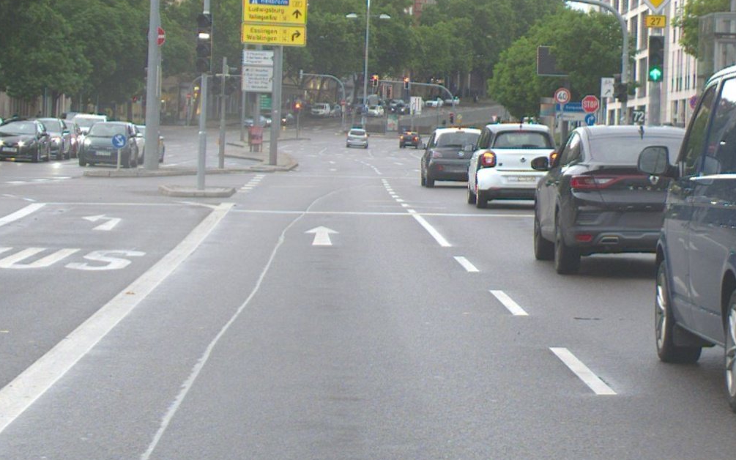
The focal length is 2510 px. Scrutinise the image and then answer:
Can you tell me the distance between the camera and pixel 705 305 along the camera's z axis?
15598 mm

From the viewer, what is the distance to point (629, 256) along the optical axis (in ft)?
84.5

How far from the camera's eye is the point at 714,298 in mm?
14991

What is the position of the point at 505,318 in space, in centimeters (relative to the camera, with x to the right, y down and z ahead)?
(114, 73, 2085)

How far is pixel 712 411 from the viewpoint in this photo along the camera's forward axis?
14.3m

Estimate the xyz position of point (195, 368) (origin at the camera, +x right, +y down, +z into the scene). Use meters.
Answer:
(-1.12, 0.89, 16.26)

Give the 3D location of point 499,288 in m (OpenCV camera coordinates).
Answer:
(1.30, 0.58, 24.90)

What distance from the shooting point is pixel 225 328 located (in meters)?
19.5

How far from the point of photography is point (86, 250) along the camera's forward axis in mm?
30757

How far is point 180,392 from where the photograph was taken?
14549 millimetres

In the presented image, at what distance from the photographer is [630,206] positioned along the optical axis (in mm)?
25142

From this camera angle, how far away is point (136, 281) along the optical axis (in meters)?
25.1
